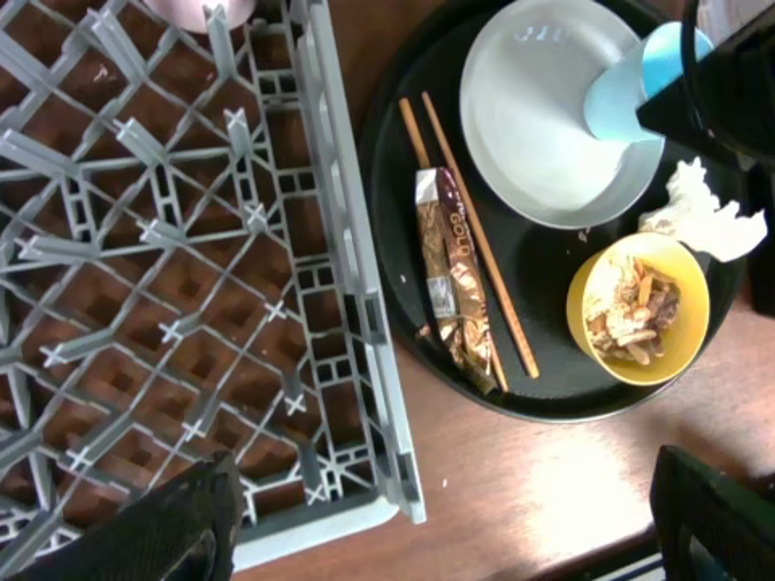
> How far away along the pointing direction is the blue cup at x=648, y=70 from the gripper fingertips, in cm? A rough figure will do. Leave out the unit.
31
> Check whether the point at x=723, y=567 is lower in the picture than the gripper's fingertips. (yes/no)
yes
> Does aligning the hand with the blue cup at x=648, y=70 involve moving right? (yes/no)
yes
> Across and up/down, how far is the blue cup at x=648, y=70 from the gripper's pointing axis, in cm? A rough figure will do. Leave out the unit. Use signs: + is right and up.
[13, 5]
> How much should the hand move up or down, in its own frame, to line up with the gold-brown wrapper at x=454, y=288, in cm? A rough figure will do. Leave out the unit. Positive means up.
-10
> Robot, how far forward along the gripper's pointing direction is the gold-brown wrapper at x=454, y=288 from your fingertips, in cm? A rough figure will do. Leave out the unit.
28
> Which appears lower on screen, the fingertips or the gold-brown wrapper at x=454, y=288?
the fingertips
